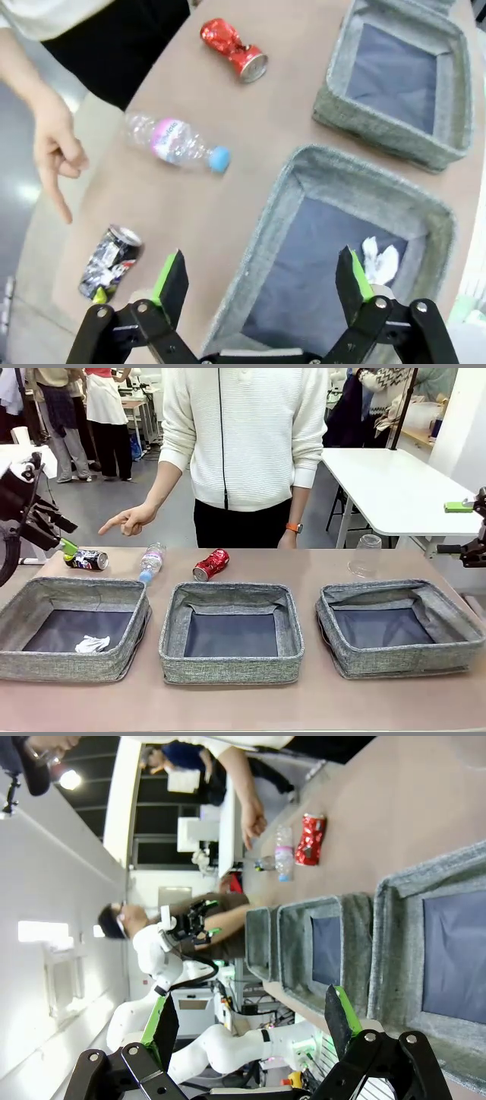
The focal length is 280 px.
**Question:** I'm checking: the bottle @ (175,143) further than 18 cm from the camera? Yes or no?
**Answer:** yes

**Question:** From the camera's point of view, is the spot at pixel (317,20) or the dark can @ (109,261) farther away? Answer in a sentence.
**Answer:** The spot at pixel (317,20), it's more distant.

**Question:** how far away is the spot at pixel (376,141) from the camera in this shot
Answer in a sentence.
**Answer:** It's 34.4 cm away.

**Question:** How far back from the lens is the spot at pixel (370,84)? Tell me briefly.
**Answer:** Around 38.5 cm.

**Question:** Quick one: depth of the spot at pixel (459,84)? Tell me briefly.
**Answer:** 33.9 cm or so.

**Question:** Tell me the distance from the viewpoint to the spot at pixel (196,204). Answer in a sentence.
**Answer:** The depth is 37.2 cm.

